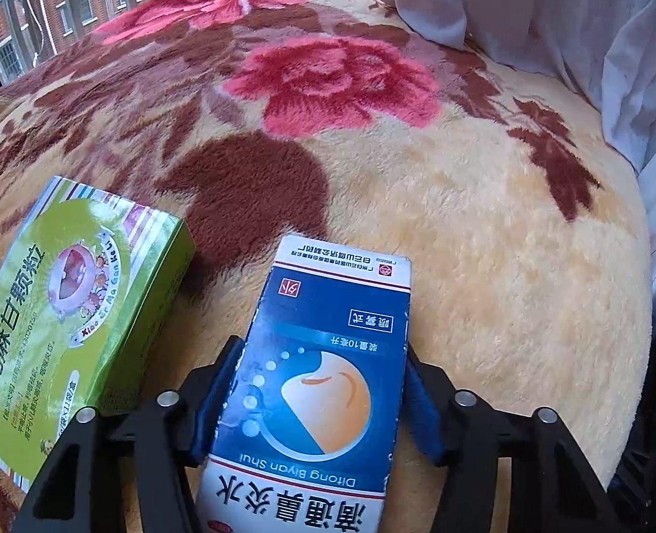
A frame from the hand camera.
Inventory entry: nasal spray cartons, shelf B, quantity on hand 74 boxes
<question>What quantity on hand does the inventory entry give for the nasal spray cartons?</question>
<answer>The entry gives 74 boxes on hand.</answer>
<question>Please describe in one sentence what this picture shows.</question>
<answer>A black two-fingered gripper is around a blue and white box with Chinese text, next to a green box on a fuzzy floral blanket.</answer>
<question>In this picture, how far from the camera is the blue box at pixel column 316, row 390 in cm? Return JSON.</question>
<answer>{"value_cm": 8.0}</answer>
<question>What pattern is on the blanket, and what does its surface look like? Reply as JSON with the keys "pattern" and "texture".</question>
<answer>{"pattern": "pink flowers with brown leaves on a beige background", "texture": "soft and fuzzy"}</answer>
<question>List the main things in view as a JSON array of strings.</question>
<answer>["blue and white box", "green box", "floral blanket", "black gripper fingers", "pale curtain-like fabric"]</answer>
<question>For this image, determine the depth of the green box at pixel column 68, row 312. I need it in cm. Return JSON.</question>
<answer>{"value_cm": 7.9}</answer>
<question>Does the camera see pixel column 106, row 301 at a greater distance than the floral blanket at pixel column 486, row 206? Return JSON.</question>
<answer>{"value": false}</answer>
